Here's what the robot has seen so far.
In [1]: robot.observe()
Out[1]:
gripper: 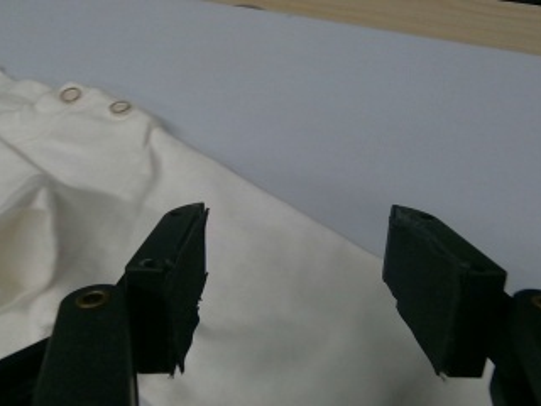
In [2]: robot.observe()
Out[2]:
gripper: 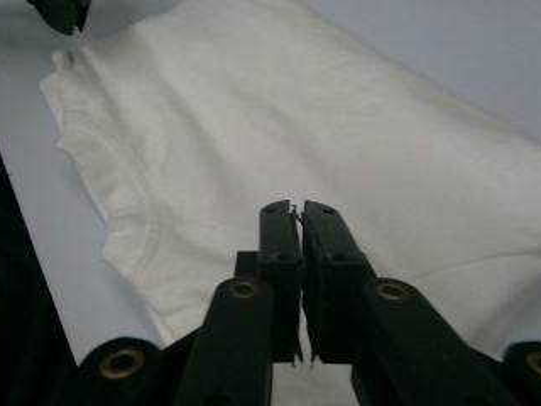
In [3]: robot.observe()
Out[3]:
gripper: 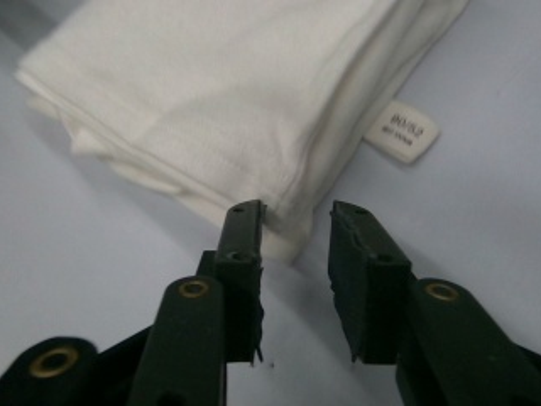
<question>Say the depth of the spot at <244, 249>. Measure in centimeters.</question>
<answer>Estimated at 7.1 cm.</answer>
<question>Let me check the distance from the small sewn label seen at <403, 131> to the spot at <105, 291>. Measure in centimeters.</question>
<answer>That's roughly 12.3 cm.</answer>
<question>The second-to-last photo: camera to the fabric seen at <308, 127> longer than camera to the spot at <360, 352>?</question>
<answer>yes</answer>
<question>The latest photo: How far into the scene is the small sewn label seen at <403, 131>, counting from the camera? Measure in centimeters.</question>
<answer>About 13.8 cm.</answer>
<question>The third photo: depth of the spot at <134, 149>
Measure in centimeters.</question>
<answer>Approximately 10.6 cm.</answer>
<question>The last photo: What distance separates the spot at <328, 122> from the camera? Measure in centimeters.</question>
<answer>About 9.9 cm.</answer>
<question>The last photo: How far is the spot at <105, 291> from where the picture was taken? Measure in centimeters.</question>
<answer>Looks like 12.9 cm.</answer>
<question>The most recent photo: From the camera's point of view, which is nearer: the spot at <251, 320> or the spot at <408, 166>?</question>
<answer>The spot at <251, 320>.</answer>
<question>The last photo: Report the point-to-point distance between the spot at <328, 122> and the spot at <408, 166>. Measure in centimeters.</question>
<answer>Just about 4.9 cm.</answer>
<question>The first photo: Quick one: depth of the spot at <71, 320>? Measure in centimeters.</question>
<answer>Looks like 6.0 cm.</answer>
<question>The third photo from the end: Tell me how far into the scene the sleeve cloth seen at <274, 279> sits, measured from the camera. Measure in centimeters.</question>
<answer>Somewhere near 16.7 cm.</answer>
